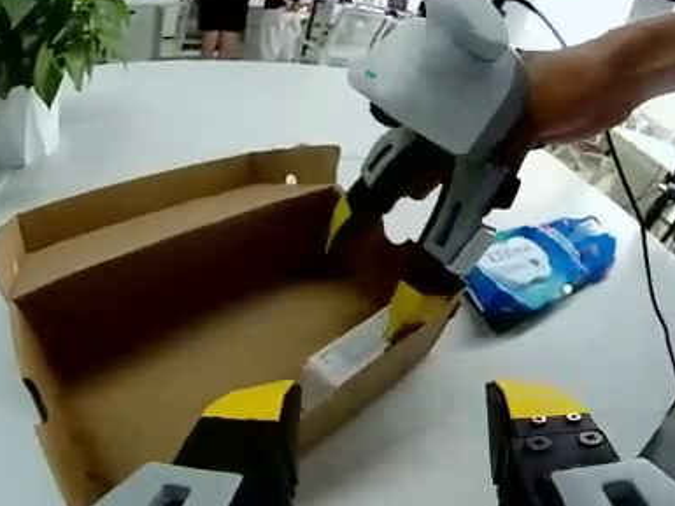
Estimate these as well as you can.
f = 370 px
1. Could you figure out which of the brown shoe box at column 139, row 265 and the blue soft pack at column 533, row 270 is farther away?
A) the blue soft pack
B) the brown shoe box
A)
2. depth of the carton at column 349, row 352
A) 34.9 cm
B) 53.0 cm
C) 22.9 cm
C)
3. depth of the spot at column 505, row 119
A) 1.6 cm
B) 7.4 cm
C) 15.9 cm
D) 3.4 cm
C)
